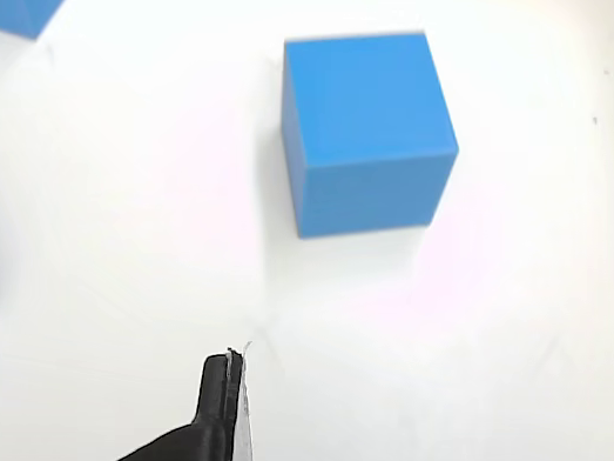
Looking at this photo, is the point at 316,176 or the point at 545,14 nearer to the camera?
the point at 316,176

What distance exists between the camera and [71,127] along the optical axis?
0.302 metres

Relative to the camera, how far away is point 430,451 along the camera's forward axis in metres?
0.257

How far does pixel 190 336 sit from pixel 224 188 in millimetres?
57

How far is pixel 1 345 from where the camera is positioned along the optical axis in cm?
26.4

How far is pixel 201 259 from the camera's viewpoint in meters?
0.282

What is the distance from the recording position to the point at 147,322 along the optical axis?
0.889ft

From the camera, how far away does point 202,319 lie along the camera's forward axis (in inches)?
10.74

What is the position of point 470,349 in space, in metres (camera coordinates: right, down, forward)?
(0.056, 0.041, 0.273)

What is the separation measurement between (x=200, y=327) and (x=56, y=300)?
0.053 metres

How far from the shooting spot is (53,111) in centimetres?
30.5

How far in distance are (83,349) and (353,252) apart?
10.1cm

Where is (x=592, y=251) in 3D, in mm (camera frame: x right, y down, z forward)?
(108, 8, 292)

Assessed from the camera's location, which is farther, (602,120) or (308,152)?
(602,120)

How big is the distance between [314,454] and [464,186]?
115mm

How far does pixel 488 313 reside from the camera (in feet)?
0.917

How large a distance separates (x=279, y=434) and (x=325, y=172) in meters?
0.086

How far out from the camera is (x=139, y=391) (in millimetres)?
260

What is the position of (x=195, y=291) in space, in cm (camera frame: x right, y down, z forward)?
(-3.8, 2.1, 27.7)

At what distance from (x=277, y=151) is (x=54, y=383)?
0.390 feet
